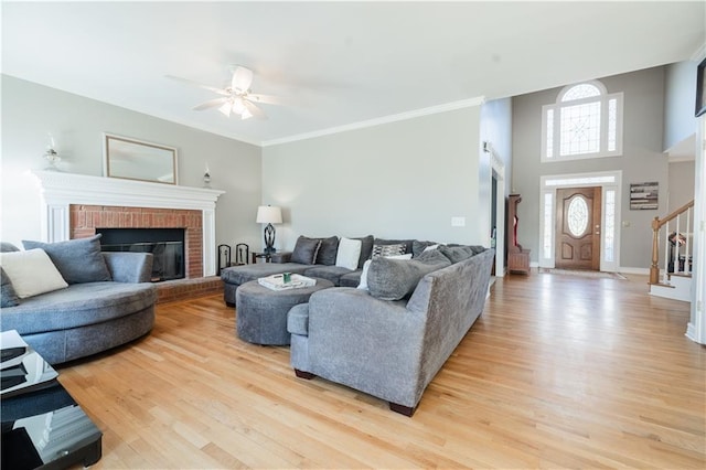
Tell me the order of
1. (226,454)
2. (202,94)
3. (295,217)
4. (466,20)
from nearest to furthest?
(226,454), (466,20), (202,94), (295,217)

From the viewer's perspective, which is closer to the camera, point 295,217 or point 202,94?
point 202,94

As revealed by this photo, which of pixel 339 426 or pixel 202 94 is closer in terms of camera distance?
pixel 339 426

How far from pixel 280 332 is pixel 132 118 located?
12.0ft

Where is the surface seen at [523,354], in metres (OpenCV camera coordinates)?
(1.39, 0.98, 2.45)

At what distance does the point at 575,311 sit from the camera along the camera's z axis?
11.9 ft

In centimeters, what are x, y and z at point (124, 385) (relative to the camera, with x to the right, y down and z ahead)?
(-150, 99, 196)

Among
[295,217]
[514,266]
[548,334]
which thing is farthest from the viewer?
[514,266]

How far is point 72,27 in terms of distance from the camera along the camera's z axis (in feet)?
7.86

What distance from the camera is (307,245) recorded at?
450 cm

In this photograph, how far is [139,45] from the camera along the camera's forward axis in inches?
103

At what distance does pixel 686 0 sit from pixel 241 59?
342 cm

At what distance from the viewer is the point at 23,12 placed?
2.22m

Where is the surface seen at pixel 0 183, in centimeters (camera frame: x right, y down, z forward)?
(-361, -53, 307)

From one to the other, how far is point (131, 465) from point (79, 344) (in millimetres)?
1416

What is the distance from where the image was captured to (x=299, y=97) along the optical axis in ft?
12.1

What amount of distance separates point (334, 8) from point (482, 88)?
2.10 metres

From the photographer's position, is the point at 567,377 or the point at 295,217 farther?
the point at 295,217

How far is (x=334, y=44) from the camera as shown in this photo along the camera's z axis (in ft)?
8.46

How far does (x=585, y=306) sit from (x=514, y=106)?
577 centimetres

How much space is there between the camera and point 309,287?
2801 millimetres

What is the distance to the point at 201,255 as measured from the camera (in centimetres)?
476

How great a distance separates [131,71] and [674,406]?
5.11m
